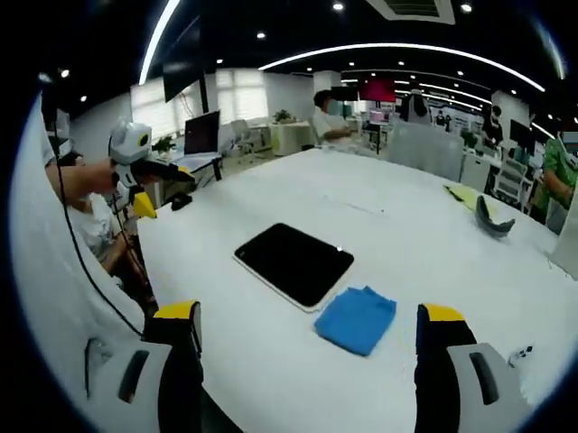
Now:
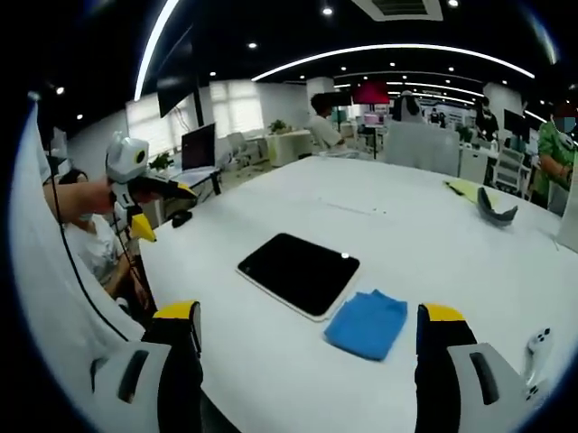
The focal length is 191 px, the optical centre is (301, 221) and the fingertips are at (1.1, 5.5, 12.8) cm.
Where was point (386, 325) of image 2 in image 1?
[375, 322]
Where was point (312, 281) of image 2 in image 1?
[306, 273]
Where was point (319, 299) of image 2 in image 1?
[311, 291]
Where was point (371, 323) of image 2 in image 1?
[360, 319]
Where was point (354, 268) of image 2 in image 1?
[348, 263]
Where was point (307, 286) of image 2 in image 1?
[301, 277]
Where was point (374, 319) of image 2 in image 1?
[363, 315]
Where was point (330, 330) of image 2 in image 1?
[319, 322]
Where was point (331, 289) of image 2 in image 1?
[324, 281]
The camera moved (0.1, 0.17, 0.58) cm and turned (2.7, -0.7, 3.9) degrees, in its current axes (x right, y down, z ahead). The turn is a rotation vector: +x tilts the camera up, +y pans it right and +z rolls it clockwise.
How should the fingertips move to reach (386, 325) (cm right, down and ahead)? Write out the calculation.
Match in image 1: (375, 322)
Lens distortion: too large to triangulate
Depth by eye ≈ 23.7 cm
Right of the camera ≈ 12.9 cm
Down from the camera ≈ 15.7 cm
From the fingertips = (right, down, depth) − fingertips = (12.9, 15.7, 23.7) − (1.1, 5.5, 12.8) = (11.8, 10.2, 10.9) cm
Would closing now pinch that exact spot? no
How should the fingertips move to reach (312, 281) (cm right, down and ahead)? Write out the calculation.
Match in image 1: (306, 273)
Lens distortion: small
With the camera's turn undone = (306, 273) rotated by (-2.7, 0.7, -3.9) degrees = (312, 282)
Disparity in y = 282 − 281 = 1 px, too small to triangulate
Depth by eye ≈ 34.6 cm
Right of the camera ≈ 2.1 cm
Down from the camera ≈ 11.4 cm
From the fingertips = (right, down, depth) − fingertips = (2.1, 11.4, 34.6) − (1.1, 5.5, 12.8) = (1.0, 5.9, 21.8) cm
Would closing now pinch that exact spot? no
